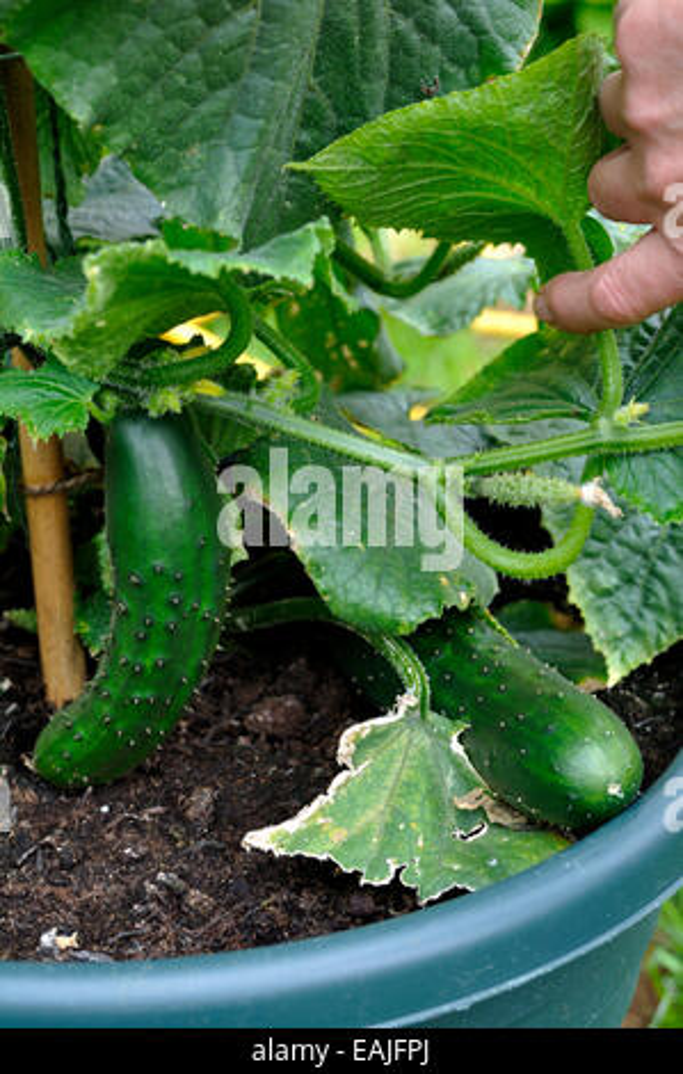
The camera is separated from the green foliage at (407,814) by 605 millimetres.
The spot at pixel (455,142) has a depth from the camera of 566 millimetres.
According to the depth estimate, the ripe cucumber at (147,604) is 587 millimetres from the camera.
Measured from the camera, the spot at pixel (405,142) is 563 millimetres away.
